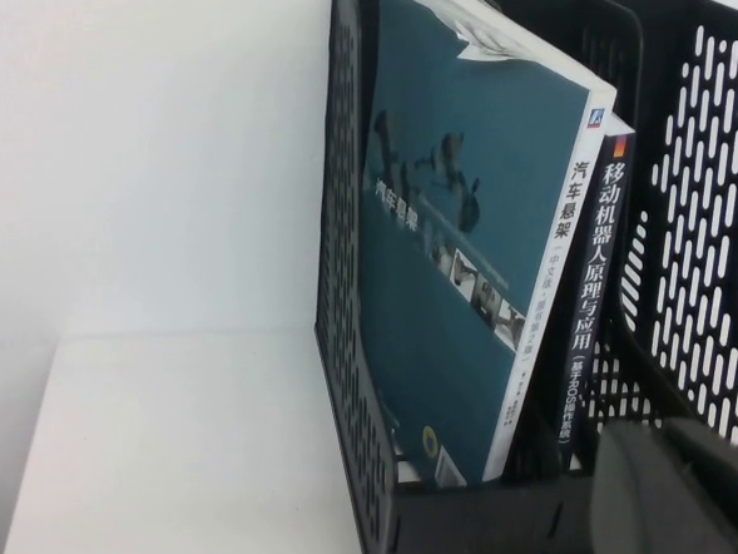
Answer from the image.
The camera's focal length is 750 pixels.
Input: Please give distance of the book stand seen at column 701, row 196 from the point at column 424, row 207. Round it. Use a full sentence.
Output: The Euclidean distance from the book stand seen at column 701, row 196 to the point at column 424, row 207 measures 21 centimeters.
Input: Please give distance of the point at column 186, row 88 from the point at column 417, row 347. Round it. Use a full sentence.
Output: The Euclidean distance from the point at column 186, row 88 to the point at column 417, row 347 measures 23 centimeters.
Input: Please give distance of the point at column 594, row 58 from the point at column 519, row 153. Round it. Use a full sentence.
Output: The Euclidean distance from the point at column 594, row 58 to the point at column 519, row 153 measures 20 centimeters.
